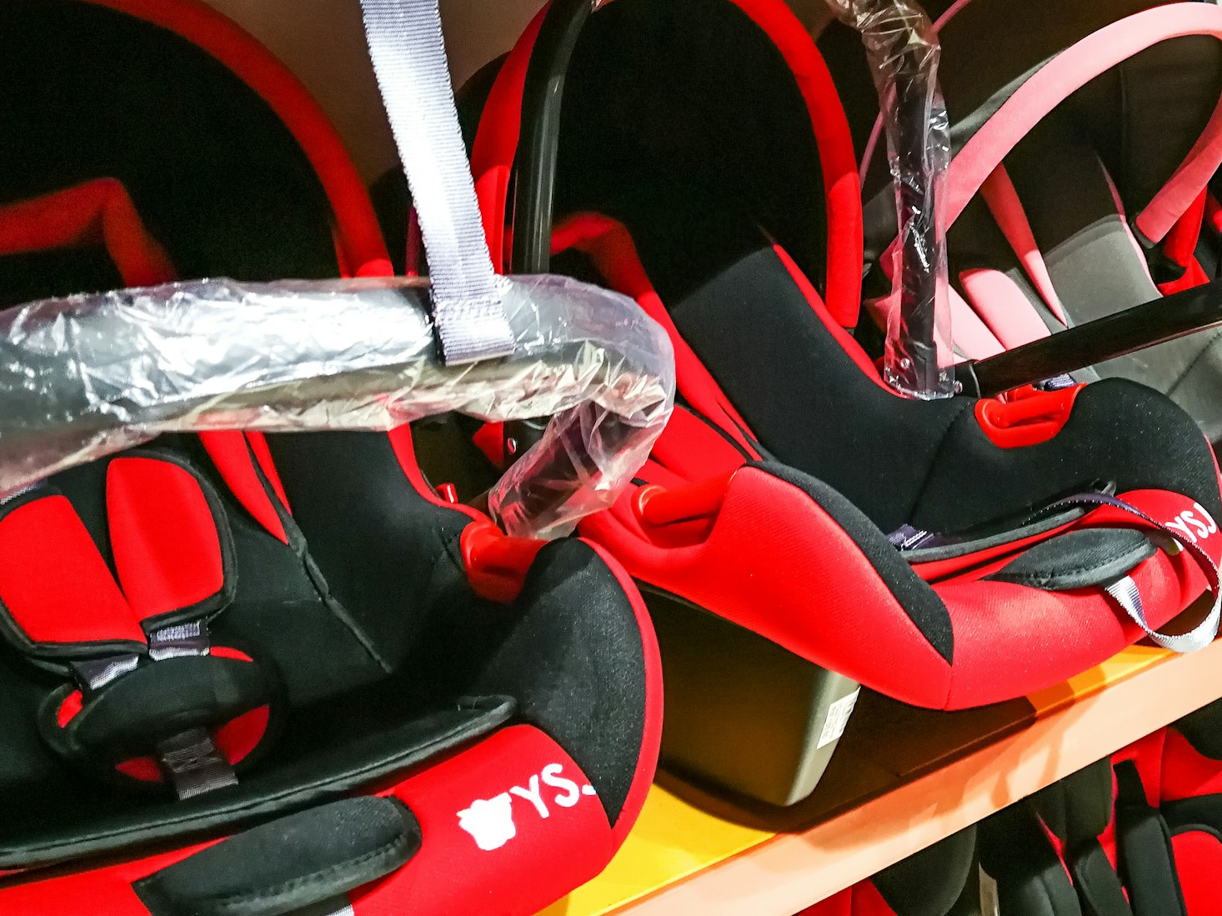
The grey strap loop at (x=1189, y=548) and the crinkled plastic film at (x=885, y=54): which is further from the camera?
the crinkled plastic film
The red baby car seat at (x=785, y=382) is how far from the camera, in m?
Somewhere near 1.123 m.
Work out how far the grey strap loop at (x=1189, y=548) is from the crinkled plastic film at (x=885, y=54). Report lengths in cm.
About 41.9 cm.
